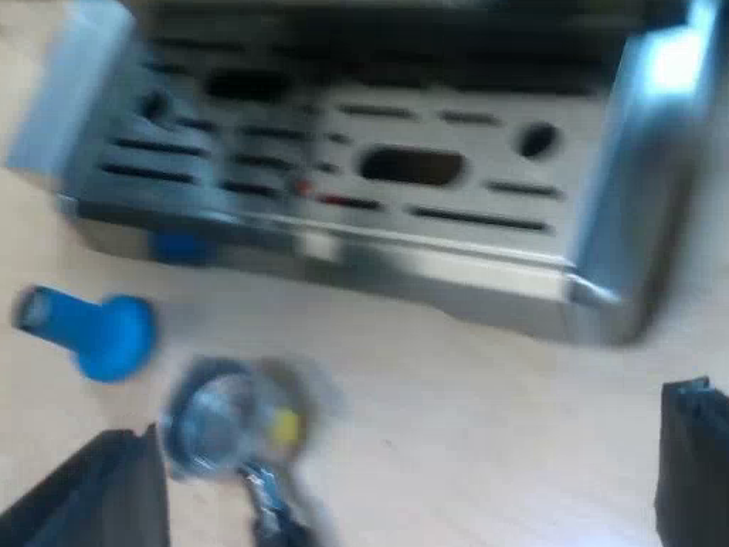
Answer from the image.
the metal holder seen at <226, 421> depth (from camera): 42.1 cm
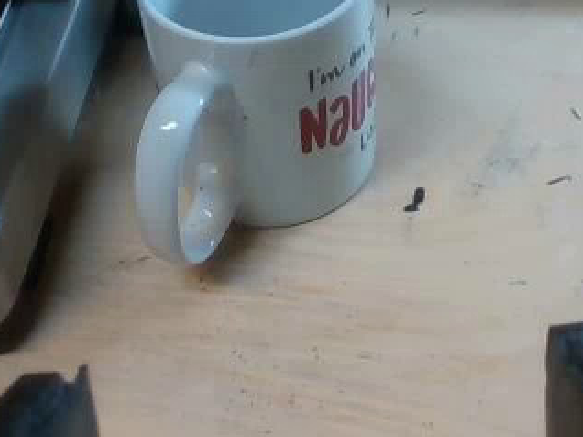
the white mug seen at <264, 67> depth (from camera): 35.8 cm
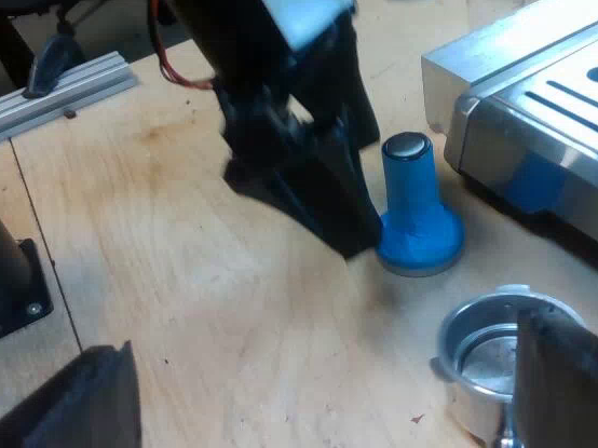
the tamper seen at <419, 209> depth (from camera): 33.7 cm
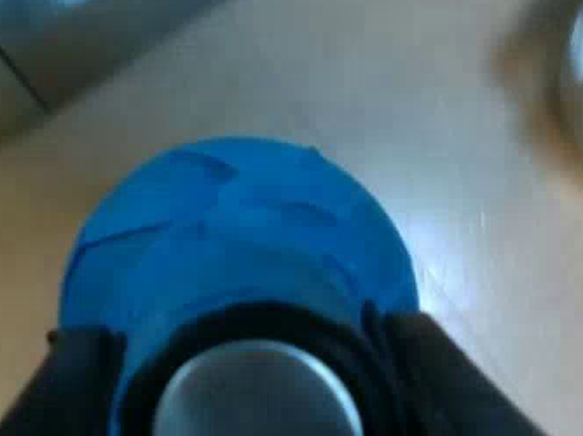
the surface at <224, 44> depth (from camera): 25.4 cm
